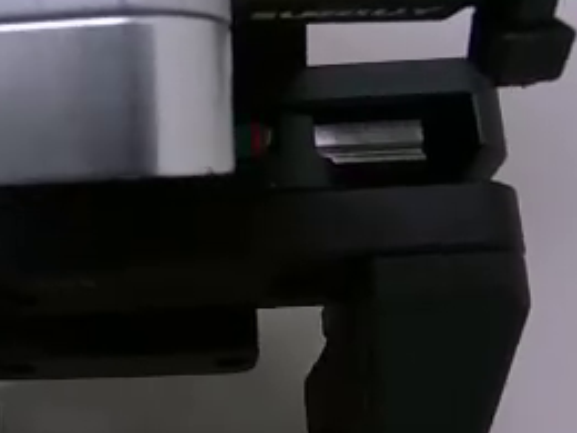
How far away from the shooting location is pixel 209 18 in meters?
0.060

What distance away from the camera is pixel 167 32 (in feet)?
0.188

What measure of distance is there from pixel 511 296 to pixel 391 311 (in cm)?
1.3

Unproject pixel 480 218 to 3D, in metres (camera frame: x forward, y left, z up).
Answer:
(0.107, -0.022, -0.001)

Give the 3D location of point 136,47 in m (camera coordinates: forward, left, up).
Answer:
(0.057, 0.010, 0.011)

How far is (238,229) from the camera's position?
0.105m

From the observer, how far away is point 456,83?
0.125m

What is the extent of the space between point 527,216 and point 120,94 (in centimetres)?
17.8

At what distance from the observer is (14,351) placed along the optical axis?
0.130 metres

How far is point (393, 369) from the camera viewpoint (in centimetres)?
10.5

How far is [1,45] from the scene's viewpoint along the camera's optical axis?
0.055 metres

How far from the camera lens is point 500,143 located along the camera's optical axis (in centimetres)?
12.4

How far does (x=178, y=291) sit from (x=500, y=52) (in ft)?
0.151

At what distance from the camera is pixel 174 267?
105 millimetres

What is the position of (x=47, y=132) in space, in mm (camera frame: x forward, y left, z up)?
(57, 16, 6)

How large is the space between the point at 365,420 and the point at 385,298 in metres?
0.015

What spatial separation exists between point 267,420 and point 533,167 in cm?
10.4
